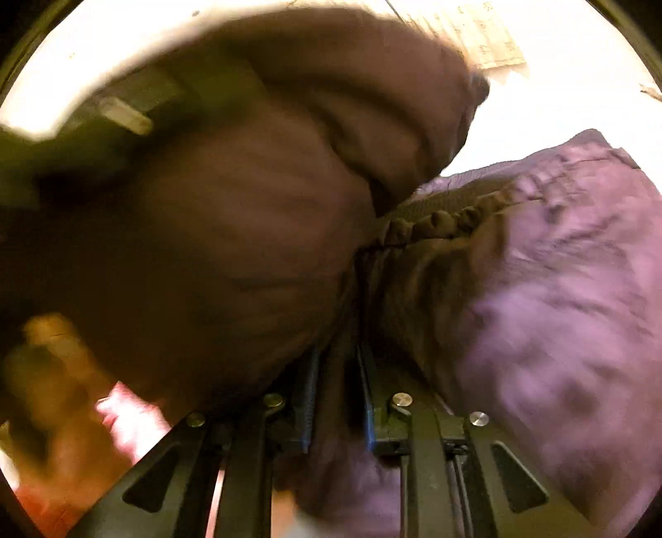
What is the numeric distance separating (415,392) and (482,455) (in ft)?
0.10

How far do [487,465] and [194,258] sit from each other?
88 millimetres

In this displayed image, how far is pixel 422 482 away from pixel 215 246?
0.07m

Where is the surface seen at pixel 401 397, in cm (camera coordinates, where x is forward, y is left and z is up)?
(6.9, -2.0, -3.4)

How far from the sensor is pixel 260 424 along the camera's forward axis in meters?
0.06

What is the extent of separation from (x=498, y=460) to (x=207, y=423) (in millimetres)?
82

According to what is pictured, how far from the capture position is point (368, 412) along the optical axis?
6.7 cm

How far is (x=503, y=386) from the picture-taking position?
0.08m

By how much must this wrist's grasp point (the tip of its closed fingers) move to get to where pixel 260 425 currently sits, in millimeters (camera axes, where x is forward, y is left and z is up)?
(-71, 21, -1)

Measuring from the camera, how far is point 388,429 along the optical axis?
0.06m

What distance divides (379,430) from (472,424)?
0.03 meters

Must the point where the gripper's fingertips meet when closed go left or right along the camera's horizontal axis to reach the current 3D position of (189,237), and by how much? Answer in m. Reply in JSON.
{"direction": "left", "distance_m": 0.037}

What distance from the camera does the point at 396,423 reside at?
0.207 ft

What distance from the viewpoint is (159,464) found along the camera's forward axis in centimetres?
4.0

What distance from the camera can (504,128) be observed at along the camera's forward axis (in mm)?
369

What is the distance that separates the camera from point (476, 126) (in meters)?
0.45

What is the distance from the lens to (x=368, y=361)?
0.09m

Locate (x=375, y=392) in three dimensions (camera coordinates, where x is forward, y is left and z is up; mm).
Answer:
(73, -13, -34)

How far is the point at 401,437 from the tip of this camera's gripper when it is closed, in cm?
7.3

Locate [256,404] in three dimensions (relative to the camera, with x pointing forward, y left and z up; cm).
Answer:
(6.6, 2.3, -3.5)

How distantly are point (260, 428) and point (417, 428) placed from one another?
1.62 inches
